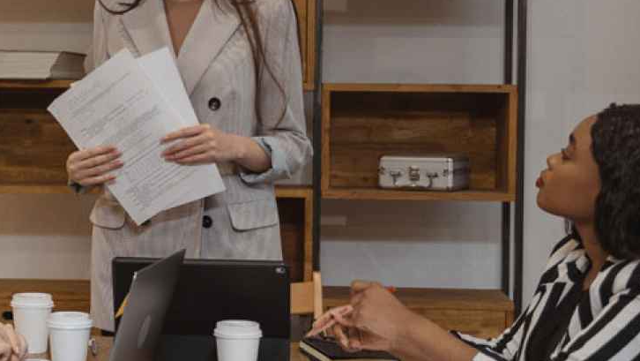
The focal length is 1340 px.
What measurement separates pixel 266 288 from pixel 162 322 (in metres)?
0.19

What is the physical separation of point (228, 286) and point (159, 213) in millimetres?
738

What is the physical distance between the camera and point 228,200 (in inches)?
120

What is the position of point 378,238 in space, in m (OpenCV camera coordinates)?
(0.19, 0.19, 4.50)

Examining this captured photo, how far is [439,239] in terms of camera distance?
177 inches

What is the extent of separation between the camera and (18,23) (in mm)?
4417

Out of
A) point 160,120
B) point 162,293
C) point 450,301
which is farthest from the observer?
point 450,301

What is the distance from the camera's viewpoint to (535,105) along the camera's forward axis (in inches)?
177

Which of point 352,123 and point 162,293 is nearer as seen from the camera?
point 162,293

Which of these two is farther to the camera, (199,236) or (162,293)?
(199,236)

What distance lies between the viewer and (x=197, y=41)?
10.1ft

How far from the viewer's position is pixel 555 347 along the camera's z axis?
2.33 meters

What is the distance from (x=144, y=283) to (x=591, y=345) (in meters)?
0.66

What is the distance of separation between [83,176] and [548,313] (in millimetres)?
1086

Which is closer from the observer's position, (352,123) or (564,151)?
(564,151)

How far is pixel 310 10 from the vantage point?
13.4 ft

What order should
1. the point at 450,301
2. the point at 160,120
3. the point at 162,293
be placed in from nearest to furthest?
1. the point at 162,293
2. the point at 160,120
3. the point at 450,301

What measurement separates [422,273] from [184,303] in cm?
232

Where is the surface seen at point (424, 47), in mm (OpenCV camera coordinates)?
(338, -436, 4471)

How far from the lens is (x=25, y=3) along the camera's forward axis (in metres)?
4.42

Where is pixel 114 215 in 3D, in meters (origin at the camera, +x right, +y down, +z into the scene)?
(-0.47, 0.08, 3.02)

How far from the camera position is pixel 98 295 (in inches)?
121

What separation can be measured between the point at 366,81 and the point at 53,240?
46.3 inches
